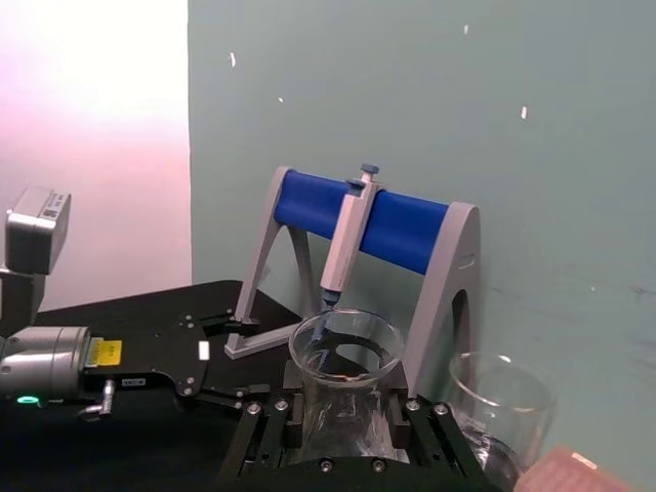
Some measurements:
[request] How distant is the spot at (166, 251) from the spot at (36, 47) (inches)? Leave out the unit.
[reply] 20.3
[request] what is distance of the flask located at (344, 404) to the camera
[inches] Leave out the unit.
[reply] 5.5
